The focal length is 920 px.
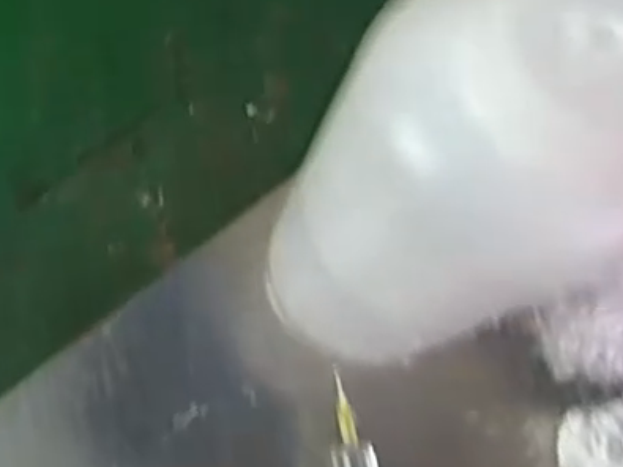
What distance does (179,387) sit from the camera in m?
0.430

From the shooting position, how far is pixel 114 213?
0.473 meters

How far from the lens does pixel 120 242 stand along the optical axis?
1.543 feet

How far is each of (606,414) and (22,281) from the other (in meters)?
0.276

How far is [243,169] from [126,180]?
62 mm

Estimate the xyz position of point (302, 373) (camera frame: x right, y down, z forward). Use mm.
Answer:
(-7, 64, 438)

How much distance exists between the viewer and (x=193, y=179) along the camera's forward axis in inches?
19.15

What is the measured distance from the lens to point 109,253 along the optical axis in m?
0.468

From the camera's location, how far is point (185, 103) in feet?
1.633

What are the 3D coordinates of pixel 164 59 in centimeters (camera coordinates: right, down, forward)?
(-8.3, -9.8, 50.4)

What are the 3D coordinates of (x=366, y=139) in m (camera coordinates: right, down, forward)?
(0.014, -0.027, 0.265)

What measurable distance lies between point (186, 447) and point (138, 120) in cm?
17.5

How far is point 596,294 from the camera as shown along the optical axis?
0.447 m

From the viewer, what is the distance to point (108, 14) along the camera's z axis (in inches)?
19.92

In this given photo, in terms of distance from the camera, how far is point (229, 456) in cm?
42.9
